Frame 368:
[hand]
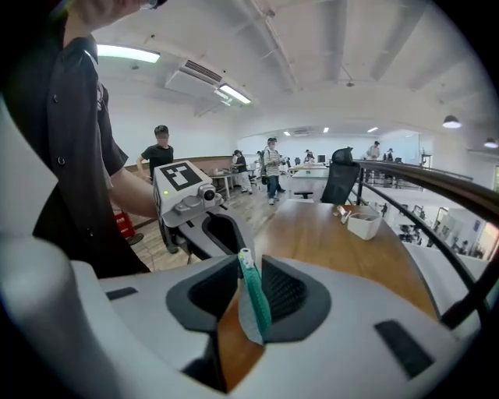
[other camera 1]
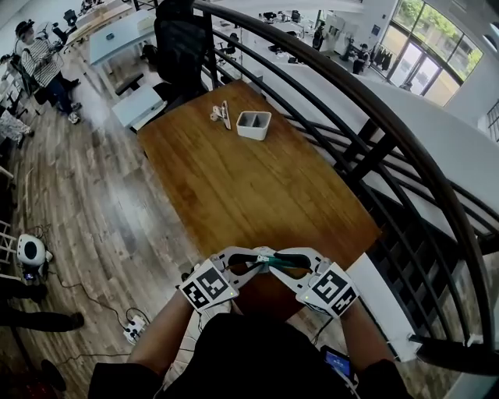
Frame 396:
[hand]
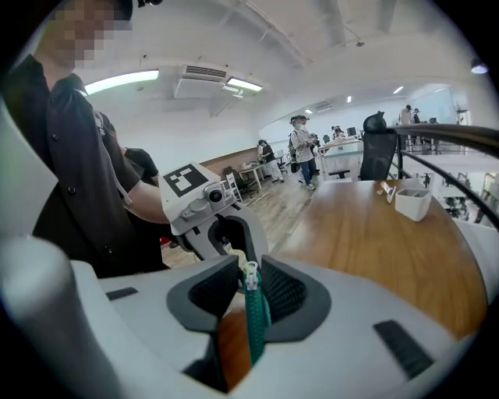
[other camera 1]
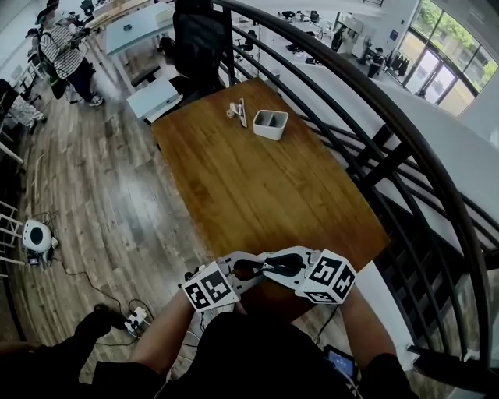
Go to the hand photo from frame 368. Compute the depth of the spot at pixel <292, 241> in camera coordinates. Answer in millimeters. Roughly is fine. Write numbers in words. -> four hundred twenty-nine millimetres
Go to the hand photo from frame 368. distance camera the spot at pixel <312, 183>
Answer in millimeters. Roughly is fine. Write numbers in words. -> one thousand eight hundred seventy-four millimetres
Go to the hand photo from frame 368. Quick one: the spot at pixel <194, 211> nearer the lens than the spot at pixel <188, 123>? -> yes
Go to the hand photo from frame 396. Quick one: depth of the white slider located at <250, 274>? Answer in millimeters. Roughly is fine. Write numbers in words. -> ninety-five millimetres
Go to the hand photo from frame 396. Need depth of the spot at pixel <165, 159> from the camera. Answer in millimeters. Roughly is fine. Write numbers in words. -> two thousand three hundred seventy-five millimetres
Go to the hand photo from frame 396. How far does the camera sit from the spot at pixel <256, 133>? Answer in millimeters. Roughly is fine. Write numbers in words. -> four thousand two hundred thirty-three millimetres
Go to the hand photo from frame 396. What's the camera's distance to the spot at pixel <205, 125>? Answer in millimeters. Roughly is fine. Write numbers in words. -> two thousand nine hundred forty-three millimetres
